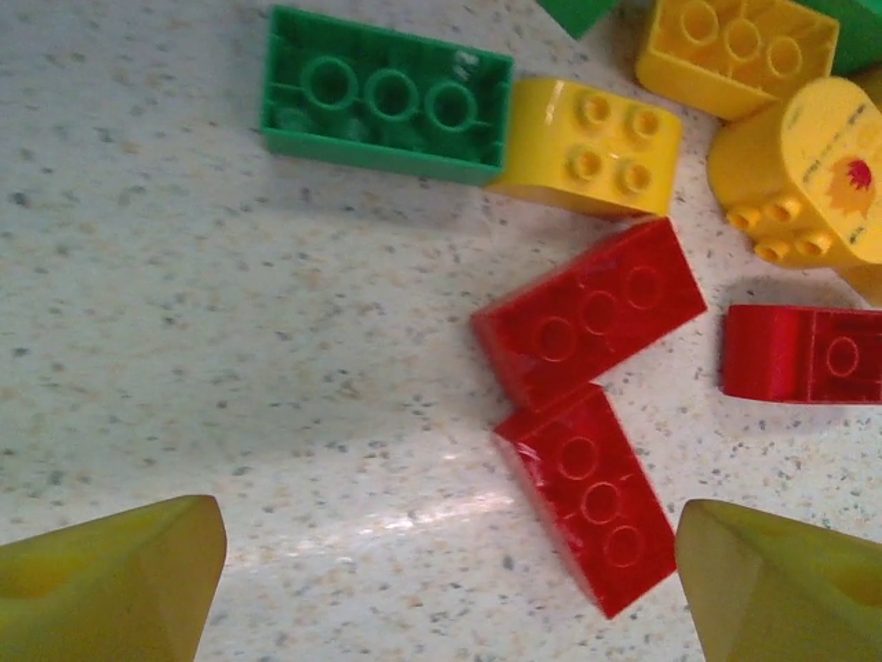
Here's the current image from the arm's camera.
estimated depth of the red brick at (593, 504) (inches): 6
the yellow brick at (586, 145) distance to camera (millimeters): 155
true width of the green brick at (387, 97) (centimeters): 3
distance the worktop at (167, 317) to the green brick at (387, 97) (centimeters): 9
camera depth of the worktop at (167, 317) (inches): 6
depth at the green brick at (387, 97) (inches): 6
